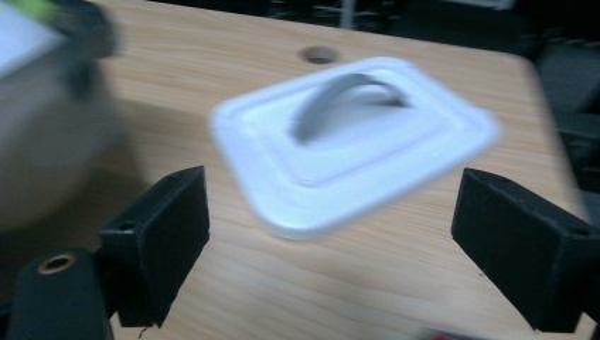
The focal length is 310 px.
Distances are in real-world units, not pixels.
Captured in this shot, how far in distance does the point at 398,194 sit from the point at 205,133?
0.586ft

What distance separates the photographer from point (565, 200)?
9.39 inches

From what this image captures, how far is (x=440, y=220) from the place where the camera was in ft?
0.738

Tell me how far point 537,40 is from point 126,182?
5.713 feet

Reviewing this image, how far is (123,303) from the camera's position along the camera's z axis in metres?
0.064

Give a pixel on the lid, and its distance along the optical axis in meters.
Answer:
(354,149), 0.263 meters

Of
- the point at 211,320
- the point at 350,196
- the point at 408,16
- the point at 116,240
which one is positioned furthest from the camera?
the point at 408,16

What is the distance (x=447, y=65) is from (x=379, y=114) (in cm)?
15.0

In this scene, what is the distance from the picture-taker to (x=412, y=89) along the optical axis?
32.9cm

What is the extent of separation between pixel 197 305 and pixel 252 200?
0.077 metres

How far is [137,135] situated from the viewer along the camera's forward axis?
0.284 m

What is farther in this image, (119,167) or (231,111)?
(231,111)

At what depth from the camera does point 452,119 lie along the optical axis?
0.300 meters

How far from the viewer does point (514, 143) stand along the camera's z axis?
0.926ft

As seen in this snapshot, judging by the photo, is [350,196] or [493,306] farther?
[350,196]

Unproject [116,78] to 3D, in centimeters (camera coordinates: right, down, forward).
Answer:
(-20.9, -10.4, 35.0)

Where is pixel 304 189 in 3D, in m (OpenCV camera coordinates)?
(0.004, 0.015, 0.237)

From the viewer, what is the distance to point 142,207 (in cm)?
6.8
